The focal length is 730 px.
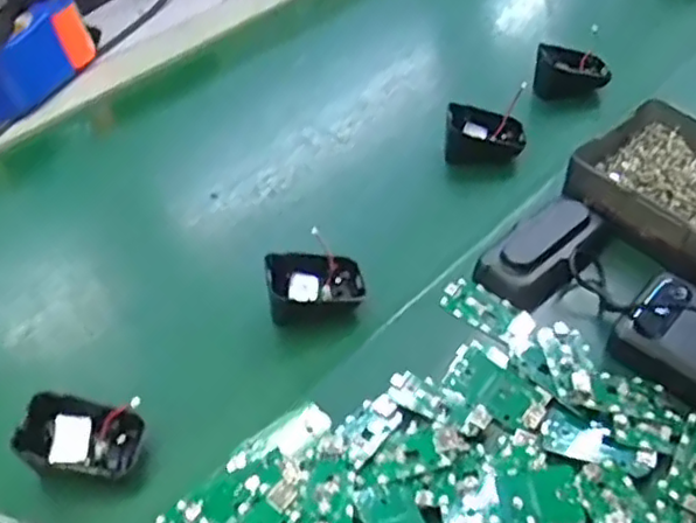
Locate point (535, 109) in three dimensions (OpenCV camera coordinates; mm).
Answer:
(171, -139, 670)

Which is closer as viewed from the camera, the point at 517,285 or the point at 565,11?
the point at 517,285

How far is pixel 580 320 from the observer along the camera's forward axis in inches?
20.72

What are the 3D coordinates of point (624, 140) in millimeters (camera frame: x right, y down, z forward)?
(230, -101, 612)

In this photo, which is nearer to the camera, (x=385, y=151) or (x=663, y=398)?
(x=663, y=398)

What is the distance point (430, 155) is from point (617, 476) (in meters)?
0.330

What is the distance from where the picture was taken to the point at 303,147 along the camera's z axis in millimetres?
656

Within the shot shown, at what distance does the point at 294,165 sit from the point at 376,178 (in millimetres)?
73

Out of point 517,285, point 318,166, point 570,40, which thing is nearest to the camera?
point 517,285

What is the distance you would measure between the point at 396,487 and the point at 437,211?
0.966 ft

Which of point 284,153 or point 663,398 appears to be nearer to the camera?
point 663,398

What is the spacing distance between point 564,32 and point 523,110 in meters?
0.588

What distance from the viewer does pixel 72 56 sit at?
0.732 m

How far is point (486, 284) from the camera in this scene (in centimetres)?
52.8

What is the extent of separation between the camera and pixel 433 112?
2.249 feet

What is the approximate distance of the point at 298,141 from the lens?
0.666 m

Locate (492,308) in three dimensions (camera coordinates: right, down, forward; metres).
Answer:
(0.101, 0.033, 0.512)

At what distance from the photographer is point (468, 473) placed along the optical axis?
417mm

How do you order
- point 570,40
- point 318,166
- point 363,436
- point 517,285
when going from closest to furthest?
point 363,436, point 517,285, point 318,166, point 570,40

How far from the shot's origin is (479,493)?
16.00 inches

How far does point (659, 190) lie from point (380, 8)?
0.481 meters

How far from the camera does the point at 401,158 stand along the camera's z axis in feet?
2.129

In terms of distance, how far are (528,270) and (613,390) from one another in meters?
0.097
